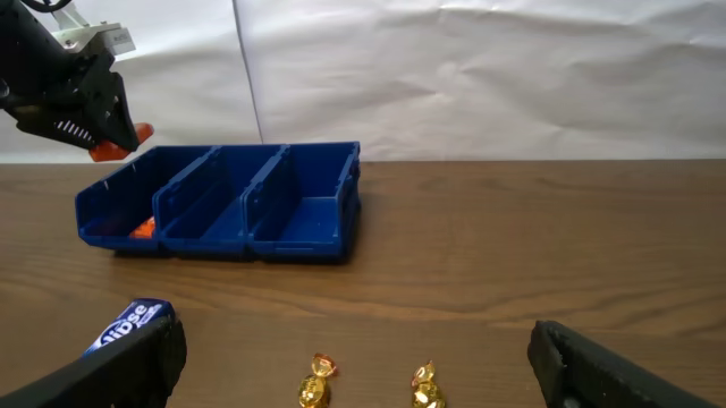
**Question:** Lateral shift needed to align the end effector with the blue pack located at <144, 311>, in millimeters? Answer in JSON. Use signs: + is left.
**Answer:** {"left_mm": 188}

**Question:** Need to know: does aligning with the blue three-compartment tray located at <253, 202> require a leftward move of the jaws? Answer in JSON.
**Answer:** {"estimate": true}

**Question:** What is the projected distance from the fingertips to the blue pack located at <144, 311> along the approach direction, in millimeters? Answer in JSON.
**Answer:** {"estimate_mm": 158}

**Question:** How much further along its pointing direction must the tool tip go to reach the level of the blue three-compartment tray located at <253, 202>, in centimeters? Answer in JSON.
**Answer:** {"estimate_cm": 26.0}

